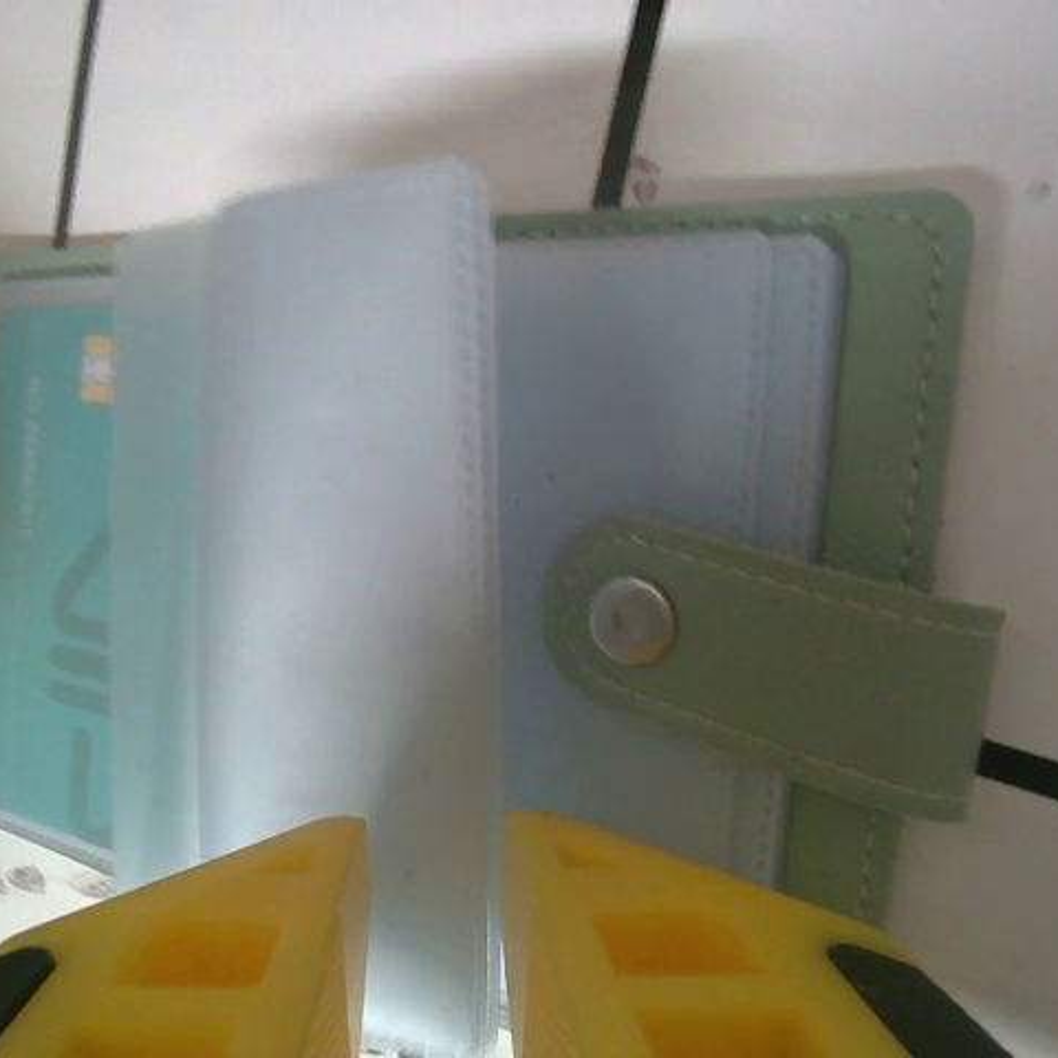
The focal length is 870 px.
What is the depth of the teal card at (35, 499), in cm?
14.9
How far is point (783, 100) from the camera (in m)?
0.10
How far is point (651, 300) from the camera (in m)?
0.11
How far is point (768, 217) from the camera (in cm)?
9.9
